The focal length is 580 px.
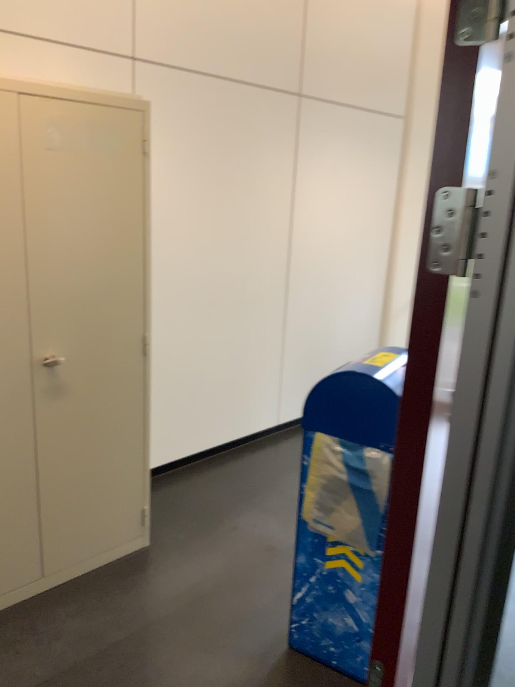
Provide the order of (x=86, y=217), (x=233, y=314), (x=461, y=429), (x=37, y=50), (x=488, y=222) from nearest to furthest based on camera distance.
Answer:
(x=488, y=222)
(x=461, y=429)
(x=86, y=217)
(x=37, y=50)
(x=233, y=314)

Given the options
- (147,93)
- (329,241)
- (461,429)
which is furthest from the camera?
(329,241)

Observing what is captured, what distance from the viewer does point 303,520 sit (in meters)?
1.94

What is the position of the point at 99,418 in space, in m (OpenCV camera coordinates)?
(-0.64, 0.33, 2.33)

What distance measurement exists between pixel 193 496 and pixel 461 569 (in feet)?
7.61

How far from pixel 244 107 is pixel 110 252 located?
1.38 m

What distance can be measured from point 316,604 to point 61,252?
152cm

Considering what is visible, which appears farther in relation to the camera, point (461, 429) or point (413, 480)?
point (413, 480)

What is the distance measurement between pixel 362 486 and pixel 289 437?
2114 millimetres

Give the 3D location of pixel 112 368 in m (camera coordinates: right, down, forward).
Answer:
(-0.58, 0.13, 2.33)

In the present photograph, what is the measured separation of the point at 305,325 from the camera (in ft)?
12.7

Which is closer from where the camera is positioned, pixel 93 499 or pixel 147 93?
pixel 93 499

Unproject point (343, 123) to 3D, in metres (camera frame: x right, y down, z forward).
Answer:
(0.56, -1.37, 3.71)

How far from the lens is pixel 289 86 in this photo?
3303 mm

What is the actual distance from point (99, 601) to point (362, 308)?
2.70 m

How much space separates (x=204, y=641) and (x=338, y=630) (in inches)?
19.3

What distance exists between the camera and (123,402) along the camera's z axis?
2.40m

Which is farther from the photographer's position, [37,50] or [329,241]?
[329,241]

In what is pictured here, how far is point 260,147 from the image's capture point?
10.7ft

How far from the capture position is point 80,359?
221 centimetres

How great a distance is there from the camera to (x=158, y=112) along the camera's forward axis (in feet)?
8.84

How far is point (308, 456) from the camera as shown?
1.89m

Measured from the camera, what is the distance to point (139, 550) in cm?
255
